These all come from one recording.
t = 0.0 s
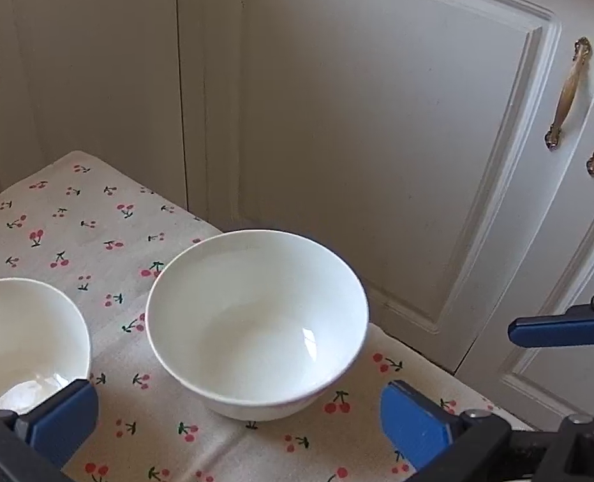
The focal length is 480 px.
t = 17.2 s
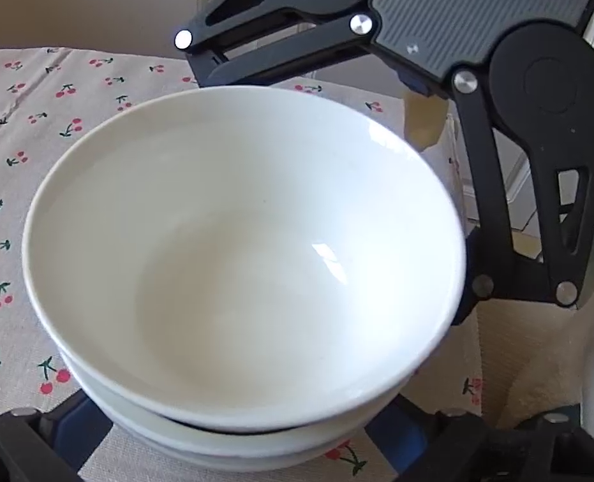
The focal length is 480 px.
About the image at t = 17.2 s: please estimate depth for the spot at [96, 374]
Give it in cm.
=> 8.1
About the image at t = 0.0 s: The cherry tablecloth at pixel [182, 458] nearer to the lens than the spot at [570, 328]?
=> no
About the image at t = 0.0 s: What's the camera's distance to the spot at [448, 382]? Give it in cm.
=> 26.8
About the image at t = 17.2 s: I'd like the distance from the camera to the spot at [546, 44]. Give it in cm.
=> 12.2
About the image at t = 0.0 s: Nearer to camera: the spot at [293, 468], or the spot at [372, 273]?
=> spot at [293, 468]
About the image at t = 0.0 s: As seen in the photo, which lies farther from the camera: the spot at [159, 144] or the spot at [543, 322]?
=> spot at [159, 144]
